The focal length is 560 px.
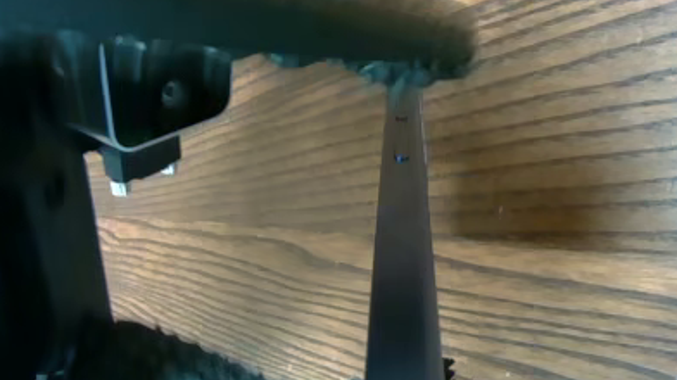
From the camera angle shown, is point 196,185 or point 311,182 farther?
point 196,185

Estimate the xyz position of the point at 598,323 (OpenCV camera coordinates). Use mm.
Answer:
(80, 41, 161)

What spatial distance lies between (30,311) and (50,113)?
46 mm

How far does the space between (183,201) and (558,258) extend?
234 mm

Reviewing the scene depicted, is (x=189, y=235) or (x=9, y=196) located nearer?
(x=9, y=196)

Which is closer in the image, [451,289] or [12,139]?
[12,139]

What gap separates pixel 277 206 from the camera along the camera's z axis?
279mm

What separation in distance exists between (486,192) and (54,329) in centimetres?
13.4

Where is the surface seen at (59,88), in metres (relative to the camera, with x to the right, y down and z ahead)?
(-0.066, -0.024, 0.146)

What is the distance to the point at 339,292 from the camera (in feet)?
0.802

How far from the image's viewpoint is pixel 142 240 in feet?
1.228

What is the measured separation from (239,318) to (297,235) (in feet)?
0.205

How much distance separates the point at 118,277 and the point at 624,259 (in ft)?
1.100

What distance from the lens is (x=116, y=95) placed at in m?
0.150

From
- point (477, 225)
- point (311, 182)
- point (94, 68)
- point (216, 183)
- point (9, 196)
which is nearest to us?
point (9, 196)

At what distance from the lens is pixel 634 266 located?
6.10 inches

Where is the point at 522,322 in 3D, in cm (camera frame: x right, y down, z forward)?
(6.2, 4.4, 18.0)

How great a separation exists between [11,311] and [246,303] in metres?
0.165

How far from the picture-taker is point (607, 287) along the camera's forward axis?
16.0 centimetres

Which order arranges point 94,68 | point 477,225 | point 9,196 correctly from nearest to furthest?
1. point 9,196
2. point 94,68
3. point 477,225

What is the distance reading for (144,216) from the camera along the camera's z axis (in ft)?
1.233

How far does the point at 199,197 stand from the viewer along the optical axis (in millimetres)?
330

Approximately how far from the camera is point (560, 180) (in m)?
0.174
